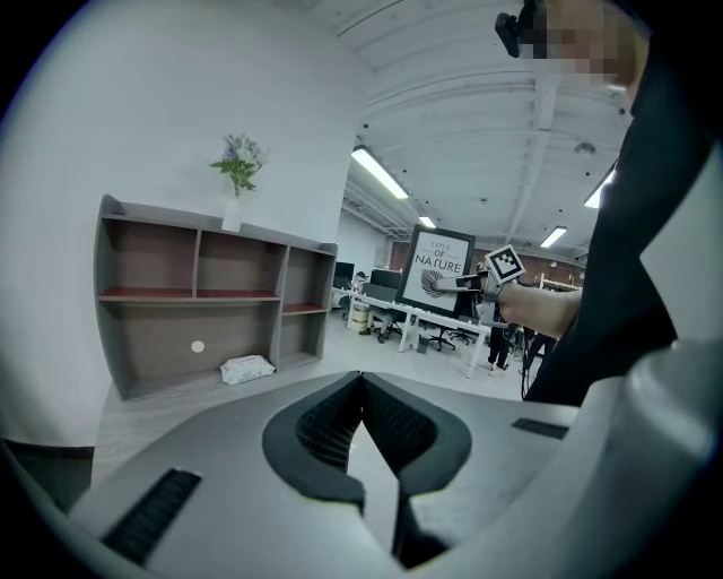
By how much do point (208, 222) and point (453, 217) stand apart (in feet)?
14.711

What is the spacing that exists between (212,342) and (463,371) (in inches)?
116.97

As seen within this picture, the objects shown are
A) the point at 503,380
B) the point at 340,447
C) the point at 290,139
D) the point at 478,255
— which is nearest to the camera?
the point at 340,447

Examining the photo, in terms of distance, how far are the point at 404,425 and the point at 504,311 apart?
0.345 metres

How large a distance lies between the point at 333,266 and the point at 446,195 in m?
3.127

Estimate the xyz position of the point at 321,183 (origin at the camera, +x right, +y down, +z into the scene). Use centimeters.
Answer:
(-20.7, -55.3, 79.3)

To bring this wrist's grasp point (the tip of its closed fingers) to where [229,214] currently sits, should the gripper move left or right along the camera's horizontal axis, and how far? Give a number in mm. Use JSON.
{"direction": "left", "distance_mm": 446}

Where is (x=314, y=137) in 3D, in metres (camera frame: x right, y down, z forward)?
(-0.237, -0.777, 0.682)

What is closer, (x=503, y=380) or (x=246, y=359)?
(x=246, y=359)

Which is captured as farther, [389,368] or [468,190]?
[468,190]

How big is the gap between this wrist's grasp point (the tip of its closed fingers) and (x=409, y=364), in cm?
255.1

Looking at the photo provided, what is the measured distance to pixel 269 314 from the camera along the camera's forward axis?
691 millimetres

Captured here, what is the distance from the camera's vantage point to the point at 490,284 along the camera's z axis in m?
0.284

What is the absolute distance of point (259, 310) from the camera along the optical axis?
67.6 centimetres

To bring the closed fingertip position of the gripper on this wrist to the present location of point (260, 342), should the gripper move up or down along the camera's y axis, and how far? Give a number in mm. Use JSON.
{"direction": "down", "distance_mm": 188}

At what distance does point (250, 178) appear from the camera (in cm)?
52.8

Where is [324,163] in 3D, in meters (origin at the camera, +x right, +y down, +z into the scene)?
(-0.193, -0.672, 0.775)

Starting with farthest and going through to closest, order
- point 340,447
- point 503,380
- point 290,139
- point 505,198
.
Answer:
1. point 505,198
2. point 503,380
3. point 290,139
4. point 340,447

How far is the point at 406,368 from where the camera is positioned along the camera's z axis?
222.4 centimetres

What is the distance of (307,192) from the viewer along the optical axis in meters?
0.748

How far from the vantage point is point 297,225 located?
75.1 centimetres

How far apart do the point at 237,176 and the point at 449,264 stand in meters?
0.661

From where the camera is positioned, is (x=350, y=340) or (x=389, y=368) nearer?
(x=389, y=368)

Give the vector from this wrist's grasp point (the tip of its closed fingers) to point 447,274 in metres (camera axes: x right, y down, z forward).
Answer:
(0.194, -0.089, 0.260)

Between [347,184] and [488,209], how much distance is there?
285.7 centimetres

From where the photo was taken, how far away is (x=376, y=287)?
3026 mm

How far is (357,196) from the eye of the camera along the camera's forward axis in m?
3.318
